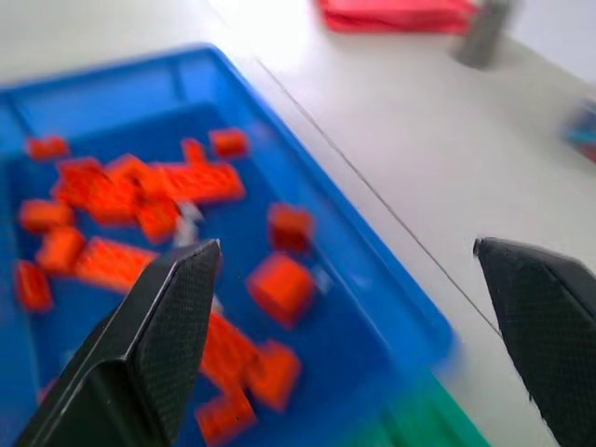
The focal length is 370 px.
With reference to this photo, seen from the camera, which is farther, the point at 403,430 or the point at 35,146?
the point at 35,146

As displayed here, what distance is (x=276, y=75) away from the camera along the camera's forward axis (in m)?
0.446

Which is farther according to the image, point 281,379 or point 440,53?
point 440,53

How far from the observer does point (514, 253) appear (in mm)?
84

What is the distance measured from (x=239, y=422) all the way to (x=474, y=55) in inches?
20.39

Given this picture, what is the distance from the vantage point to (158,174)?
0.306 meters

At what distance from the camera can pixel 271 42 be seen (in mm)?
502

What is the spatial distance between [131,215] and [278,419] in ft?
0.602

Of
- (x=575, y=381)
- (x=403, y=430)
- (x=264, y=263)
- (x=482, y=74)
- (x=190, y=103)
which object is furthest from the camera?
(x=482, y=74)

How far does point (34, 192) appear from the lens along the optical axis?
11.74 inches

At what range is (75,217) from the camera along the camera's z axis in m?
0.288

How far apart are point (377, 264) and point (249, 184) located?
131 millimetres

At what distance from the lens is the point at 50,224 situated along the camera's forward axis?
27.3 cm

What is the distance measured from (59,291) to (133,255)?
0.054 meters

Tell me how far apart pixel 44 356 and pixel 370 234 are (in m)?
0.221

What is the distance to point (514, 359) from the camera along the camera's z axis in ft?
0.278

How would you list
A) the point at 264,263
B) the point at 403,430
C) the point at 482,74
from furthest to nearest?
the point at 482,74 → the point at 264,263 → the point at 403,430

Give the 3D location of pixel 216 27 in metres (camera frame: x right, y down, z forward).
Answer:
(-0.110, -0.279, 0.520)

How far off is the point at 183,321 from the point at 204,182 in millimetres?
242

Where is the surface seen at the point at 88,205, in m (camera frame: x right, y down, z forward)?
(-0.162, -0.014, 0.288)

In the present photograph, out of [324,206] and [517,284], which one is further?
[324,206]

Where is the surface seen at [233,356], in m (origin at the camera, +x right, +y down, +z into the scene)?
(-0.036, 0.079, 0.217)

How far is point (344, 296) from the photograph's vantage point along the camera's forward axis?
256 mm
